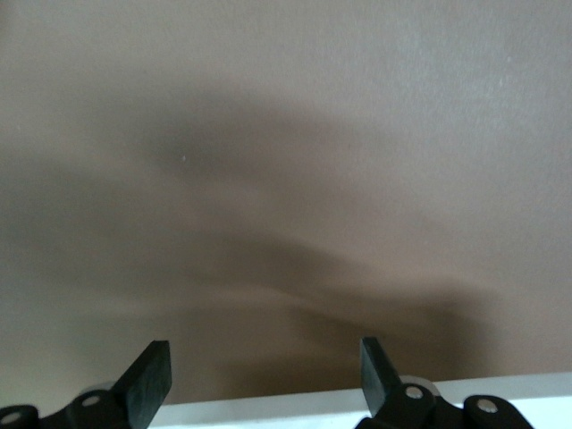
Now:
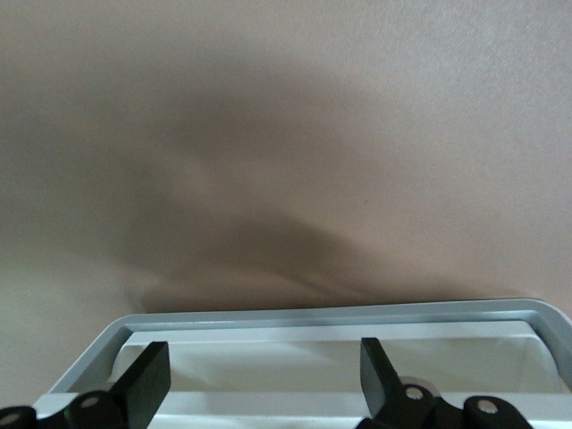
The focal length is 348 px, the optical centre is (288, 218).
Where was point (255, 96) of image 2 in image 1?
[288, 263]
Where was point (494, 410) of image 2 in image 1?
on the gripper
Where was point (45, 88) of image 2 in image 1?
[111, 258]
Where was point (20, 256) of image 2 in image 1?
[74, 386]
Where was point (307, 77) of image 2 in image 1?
[331, 250]
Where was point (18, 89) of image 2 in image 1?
[89, 259]
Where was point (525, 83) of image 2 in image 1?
[503, 253]
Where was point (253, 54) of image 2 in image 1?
[286, 234]
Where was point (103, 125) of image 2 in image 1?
[159, 284]
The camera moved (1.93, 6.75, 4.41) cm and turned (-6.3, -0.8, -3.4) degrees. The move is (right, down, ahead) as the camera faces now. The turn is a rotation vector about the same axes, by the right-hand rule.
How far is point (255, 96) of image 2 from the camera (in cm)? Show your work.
In image 1: (288, 263)
Lens distortion: small
With the camera's turn undone = (288, 263) rotated by (6.3, 0.8, 3.4) degrees = (291, 225)
Shift in y = 225 − 96 = 129 px
Pixels from centre = 225 − 218 = 7 px
Depth = (focal length × move down − pixels from centre × move ahead) / shift = (348 × 6.75 − 7 × 4.41) / 129 = (2349 − 30.87) / 129 = 2318.13 / 129 = 18.0 cm
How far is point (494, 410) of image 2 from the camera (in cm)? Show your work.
In image 1: it moves with the camera, so can't triangulate
Depth by eye ≈ 9.5 cm
